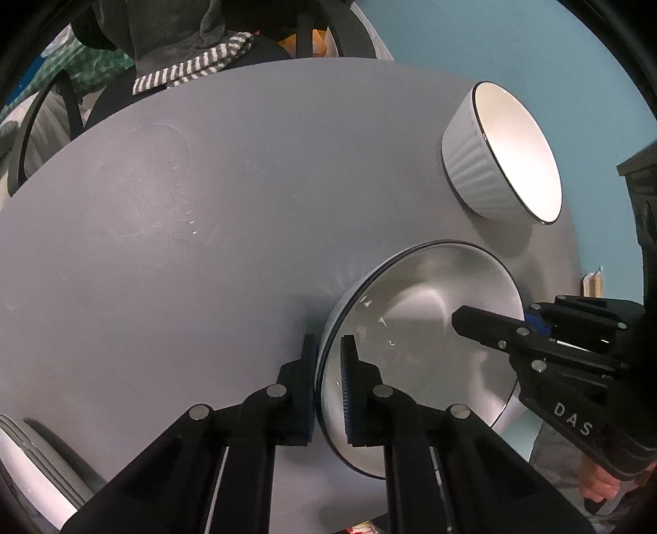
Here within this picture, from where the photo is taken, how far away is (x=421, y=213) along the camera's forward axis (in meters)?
0.156

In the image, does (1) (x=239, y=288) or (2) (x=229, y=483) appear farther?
(1) (x=239, y=288)

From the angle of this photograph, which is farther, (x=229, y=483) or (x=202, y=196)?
(x=202, y=196)

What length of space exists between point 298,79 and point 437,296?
17.4 cm

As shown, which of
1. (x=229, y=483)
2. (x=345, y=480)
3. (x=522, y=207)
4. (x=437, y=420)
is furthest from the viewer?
(x=345, y=480)

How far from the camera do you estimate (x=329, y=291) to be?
14.0 cm

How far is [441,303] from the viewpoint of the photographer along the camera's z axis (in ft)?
0.462

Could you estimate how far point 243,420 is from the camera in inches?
2.46

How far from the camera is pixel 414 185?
0.511 ft

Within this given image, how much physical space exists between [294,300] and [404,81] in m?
0.196

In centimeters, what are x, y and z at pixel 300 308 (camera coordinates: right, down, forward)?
(-1.5, 1.7, 13.6)

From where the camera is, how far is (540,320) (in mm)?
102

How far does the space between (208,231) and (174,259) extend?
0.025 meters

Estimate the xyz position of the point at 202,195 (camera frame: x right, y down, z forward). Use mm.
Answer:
(-70, -45, 123)

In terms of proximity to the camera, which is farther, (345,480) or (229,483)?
(345,480)

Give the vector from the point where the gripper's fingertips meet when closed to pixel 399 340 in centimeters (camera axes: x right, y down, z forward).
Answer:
(4.2, 0.2, 0.9)

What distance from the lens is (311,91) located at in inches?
5.46

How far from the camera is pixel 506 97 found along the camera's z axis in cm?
11.7

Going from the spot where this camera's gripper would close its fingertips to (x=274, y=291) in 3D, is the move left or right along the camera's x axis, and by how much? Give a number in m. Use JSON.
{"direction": "left", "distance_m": 0.028}

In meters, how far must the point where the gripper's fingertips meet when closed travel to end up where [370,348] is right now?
0.025

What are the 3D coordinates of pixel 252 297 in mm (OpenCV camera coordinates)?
(-40, 11, 130)

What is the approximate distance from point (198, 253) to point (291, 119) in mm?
99

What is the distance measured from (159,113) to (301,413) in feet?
0.620

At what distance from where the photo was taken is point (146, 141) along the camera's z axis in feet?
0.368

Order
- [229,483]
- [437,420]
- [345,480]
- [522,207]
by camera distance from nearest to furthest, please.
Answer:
[229,483] → [437,420] → [522,207] → [345,480]

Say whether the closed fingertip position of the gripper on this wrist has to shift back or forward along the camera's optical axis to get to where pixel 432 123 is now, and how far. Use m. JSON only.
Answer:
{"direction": "forward", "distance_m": 0.032}

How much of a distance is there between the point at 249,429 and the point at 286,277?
86mm
